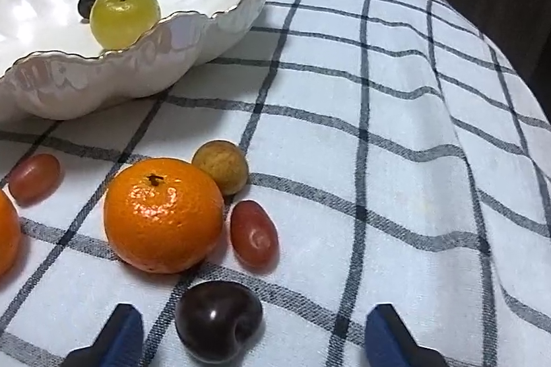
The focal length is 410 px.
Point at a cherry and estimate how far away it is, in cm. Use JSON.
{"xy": [219, 321], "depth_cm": 12.2}
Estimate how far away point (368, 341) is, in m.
0.11
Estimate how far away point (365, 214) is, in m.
0.17
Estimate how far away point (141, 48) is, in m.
0.17
